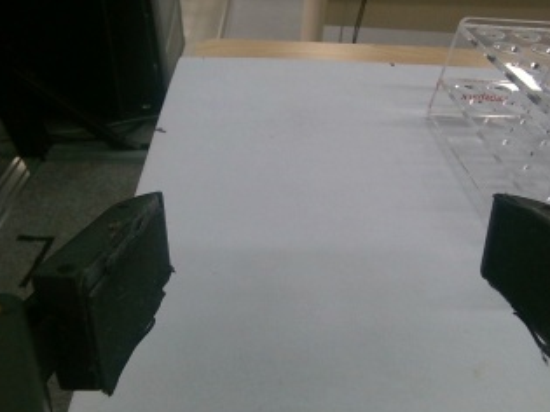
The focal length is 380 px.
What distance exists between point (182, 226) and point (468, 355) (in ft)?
0.479

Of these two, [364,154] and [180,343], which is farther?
[364,154]

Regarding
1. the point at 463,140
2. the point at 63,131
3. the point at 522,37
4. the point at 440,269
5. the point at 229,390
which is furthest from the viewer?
the point at 63,131

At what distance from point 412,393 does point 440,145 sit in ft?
0.599

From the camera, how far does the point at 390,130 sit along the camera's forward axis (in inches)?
11.02

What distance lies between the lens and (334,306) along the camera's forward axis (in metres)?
0.169

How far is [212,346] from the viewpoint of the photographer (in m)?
0.153

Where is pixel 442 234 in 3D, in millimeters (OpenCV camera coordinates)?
(92, 16, 204)

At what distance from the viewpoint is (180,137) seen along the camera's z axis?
25.9cm

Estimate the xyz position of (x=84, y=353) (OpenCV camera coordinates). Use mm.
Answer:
(-33, 26, 66)

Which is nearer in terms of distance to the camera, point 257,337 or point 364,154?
point 257,337

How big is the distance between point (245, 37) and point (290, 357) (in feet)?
7.709

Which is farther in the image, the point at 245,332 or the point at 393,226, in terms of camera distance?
the point at 393,226

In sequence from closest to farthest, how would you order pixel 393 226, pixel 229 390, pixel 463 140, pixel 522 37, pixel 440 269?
pixel 229 390, pixel 440 269, pixel 393 226, pixel 522 37, pixel 463 140

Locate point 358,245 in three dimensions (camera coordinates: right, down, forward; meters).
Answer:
(0.044, 0.020, 0.196)

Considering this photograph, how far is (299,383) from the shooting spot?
0.472 feet

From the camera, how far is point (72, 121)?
4.019 ft

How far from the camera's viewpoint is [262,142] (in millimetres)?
260

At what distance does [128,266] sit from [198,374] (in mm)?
85

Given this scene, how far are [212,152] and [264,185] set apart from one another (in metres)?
0.047

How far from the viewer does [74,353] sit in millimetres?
66

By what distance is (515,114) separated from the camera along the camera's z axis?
0.263 m

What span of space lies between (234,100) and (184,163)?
87 mm
